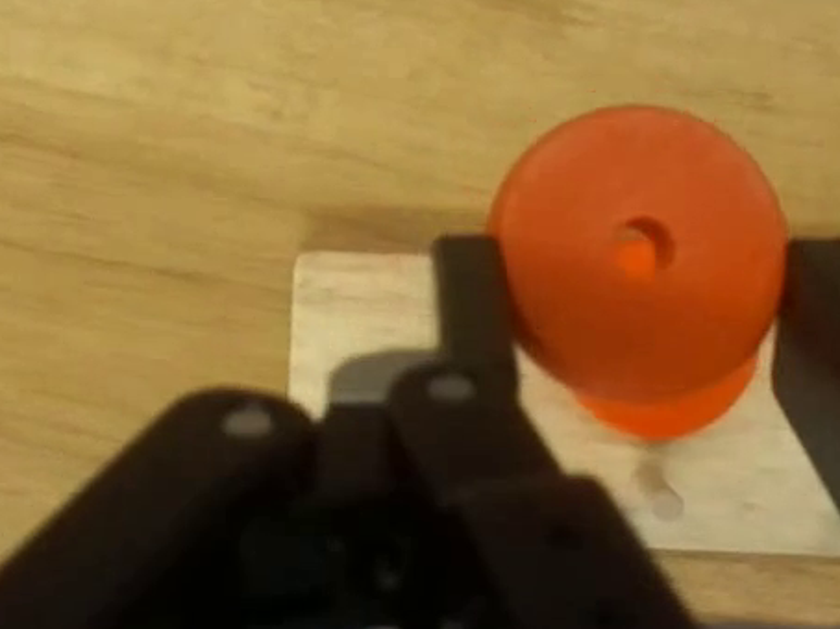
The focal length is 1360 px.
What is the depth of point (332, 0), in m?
0.27
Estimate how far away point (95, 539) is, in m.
0.10
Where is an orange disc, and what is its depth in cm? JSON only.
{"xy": [639, 215], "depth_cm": 17.0}
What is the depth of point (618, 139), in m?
0.17
